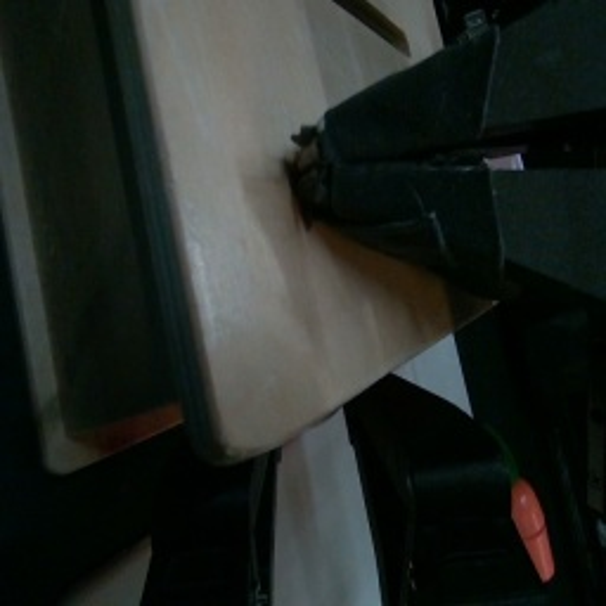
Which one is less deep in the scene, pixel <562, 481> or pixel <479, 462>?
Answer: Pixel <479, 462>
Pixel <439, 469> to pixel <479, 462>, how far?
Answer: 8 mm
From this vantage point, how far off is pixel <439, 469>?
Answer: 72 mm
